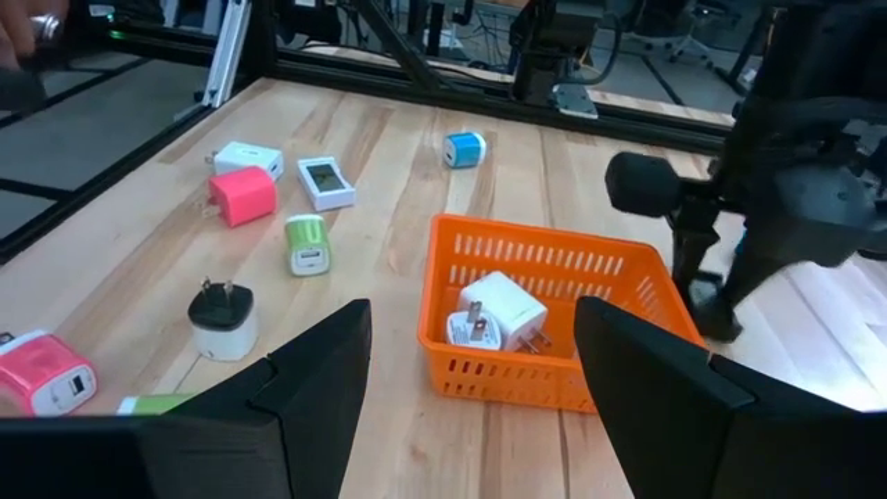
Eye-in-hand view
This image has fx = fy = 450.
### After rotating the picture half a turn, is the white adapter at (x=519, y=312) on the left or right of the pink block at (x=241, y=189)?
Left

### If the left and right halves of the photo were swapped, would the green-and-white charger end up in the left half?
No

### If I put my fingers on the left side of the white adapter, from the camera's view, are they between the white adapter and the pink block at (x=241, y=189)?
Yes

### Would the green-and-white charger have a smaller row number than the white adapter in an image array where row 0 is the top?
Yes

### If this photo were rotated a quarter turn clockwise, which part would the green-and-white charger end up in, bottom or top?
Top

